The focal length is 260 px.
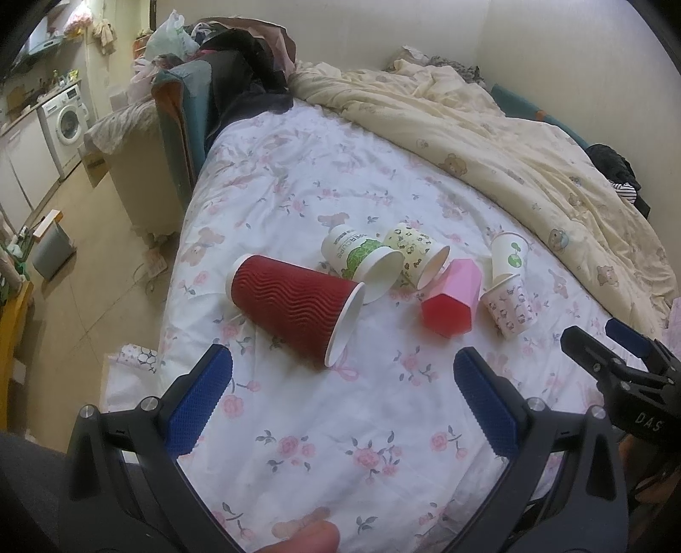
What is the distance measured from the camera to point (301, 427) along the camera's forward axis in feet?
0.685

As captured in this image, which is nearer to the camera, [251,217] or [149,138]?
[251,217]

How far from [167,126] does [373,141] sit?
1.587 feet

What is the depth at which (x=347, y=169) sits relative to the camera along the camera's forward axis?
0.498 m

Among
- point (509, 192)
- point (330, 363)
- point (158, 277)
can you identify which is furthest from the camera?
point (158, 277)

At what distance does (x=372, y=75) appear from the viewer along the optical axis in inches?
40.46

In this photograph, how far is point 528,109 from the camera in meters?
0.912

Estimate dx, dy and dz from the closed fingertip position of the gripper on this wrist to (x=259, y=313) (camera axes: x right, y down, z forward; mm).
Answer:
(-79, 4, 111)

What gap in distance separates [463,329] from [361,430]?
0.161 meters

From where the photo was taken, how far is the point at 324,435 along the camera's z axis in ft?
0.683

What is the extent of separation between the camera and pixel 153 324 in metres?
0.710

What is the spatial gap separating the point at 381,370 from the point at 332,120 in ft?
2.262

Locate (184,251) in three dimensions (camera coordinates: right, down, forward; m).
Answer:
(-0.214, -0.030, 0.309)

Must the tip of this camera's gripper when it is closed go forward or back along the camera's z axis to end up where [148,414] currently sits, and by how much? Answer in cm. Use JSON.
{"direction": "back", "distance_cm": 7.4}

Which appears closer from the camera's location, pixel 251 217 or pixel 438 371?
pixel 438 371

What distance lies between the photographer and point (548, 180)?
1.789 feet

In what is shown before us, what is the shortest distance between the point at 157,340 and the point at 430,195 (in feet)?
2.922

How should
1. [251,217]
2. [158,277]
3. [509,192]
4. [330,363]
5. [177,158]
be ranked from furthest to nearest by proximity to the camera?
[158,277], [509,192], [177,158], [251,217], [330,363]

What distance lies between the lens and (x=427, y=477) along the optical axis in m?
0.186

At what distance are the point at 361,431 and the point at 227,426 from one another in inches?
4.87

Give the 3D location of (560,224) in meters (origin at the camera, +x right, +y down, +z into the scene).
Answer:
(0.465, -0.104, 0.409)

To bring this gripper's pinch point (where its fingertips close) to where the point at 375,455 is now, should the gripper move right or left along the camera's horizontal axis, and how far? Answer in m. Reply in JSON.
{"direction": "right", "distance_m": 0.031}

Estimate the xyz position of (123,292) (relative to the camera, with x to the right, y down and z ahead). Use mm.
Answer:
(-844, 76, 751)

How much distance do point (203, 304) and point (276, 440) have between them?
15.9cm

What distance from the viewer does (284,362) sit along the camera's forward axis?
0.250 meters

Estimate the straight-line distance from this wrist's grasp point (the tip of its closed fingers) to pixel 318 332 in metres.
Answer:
0.085
